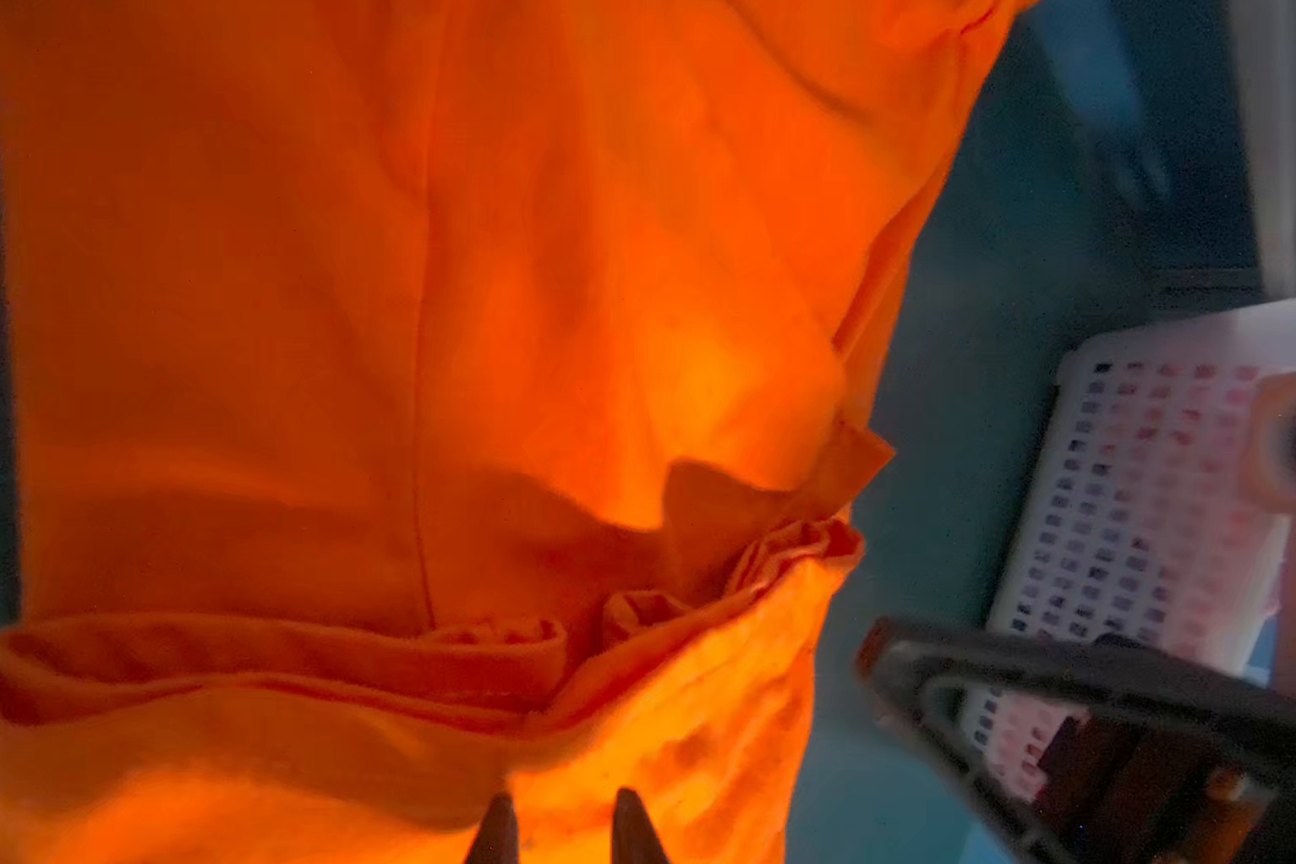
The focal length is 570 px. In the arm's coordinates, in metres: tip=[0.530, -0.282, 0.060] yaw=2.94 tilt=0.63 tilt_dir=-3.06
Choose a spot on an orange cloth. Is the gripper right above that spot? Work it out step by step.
Orange cloth: at (465, 218)
Going straight down, the gripper lands at: (463, 673)
Error right in the picture ≈ 0.004 m
Error up in the picture ≈ 0.086 m
Picture right, in the arm's axes = (cos(yaw), sin(yaw)) = (cos(2.94), sin(2.94)) = (-0.980, 0.200)
Picture up, in the arm's axes = (-sin(yaw), cos(yaw)) = (-0.200, -0.980)
Move = error right * picture right + error up * picture up = 0.004 * (-0.980, 0.200) + 0.086 * (-0.200, -0.980) = (-0.021, -0.083) m
Target = tip + move = (0.530, -0.282) + (-0.021, -0.083) = (0.509, -0.365) m
Distance to move = sqrt((-0.021)^2 + (-0.083)^2) = 0.086 m
Lined up (within 0.02 m)? 0.086 >= 0.02, so no
